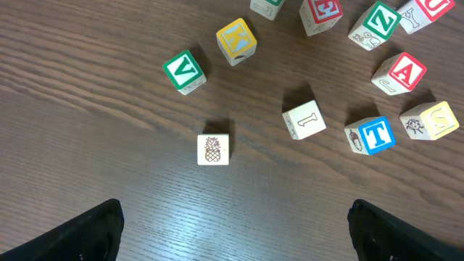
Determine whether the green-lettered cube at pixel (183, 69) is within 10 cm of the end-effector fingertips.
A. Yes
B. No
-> B
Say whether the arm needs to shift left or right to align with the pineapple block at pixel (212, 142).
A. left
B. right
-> A
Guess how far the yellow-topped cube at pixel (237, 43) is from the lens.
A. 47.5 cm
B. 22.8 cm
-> B
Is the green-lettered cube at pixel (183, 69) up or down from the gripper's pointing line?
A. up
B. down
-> A
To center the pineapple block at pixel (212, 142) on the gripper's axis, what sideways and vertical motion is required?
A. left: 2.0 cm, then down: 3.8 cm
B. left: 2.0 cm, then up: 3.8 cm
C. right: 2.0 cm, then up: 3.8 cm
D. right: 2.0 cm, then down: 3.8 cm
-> A
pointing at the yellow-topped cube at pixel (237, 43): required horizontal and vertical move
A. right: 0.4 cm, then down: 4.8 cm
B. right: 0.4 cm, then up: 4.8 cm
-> B
